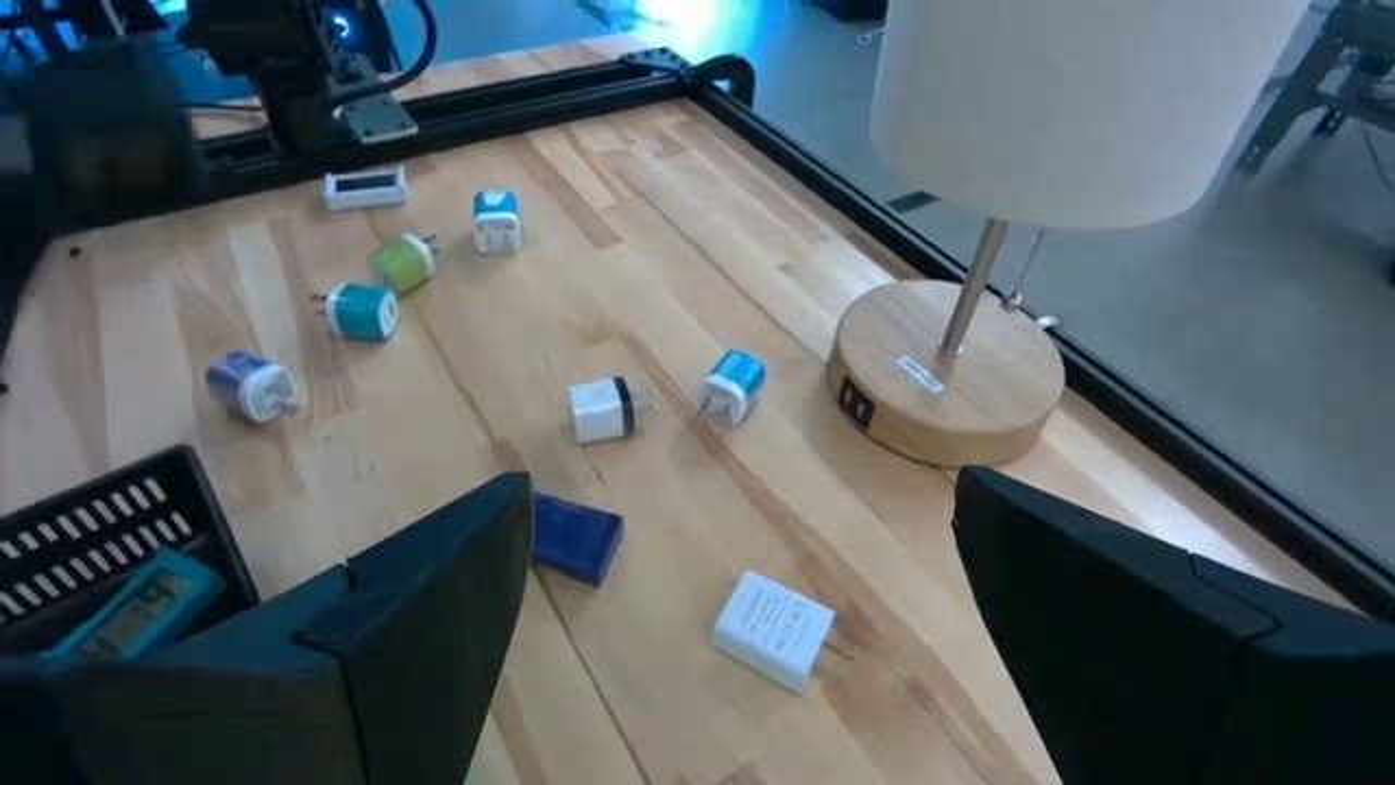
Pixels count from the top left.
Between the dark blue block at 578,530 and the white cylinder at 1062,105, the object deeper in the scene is the dark blue block.
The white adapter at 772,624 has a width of 4.6 centimeters.
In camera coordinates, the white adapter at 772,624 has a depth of 32.1 centimeters.
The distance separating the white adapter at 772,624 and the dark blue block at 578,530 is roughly 10.6 centimeters.
